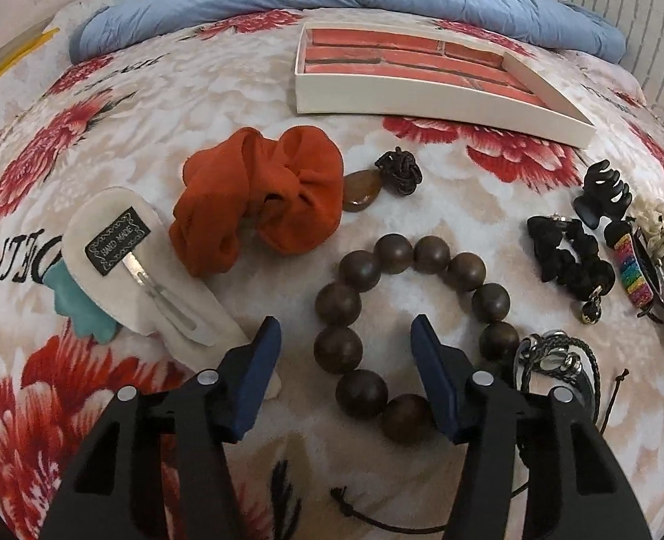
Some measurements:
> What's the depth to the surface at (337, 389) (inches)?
From the lens, the surface at (337, 389) is about 4.0 inches away.
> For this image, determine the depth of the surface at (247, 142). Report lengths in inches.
In this image, the depth of the surface at (247, 142) is roughly 4.0 inches.
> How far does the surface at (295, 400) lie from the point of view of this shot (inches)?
Looking through the camera, the surface at (295, 400) is about 4.1 inches away.
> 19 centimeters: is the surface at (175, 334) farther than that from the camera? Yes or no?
No.
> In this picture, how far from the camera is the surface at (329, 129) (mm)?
From where the picture was taken, the surface at (329, 129) is about 199 millimeters away.
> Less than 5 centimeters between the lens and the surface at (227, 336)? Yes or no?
No.
